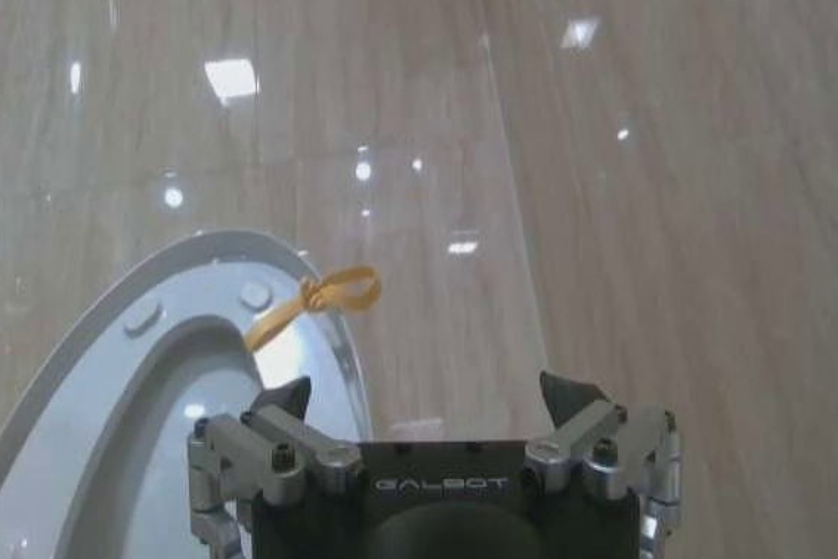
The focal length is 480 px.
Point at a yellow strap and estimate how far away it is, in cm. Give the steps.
Pixel: (327, 295)
Edges: (253, 324), (379, 277)
Span in the image = sqrt((379 - 253)^2 + (324 - 277)^2) = 134 px
True span ≈ 14.8 cm
Distance = focal length * true span / span in the image = 480 * 14.8 / 134 = 53.0 cm
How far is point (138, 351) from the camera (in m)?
0.52
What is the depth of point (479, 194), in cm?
88.7
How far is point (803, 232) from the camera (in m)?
0.29
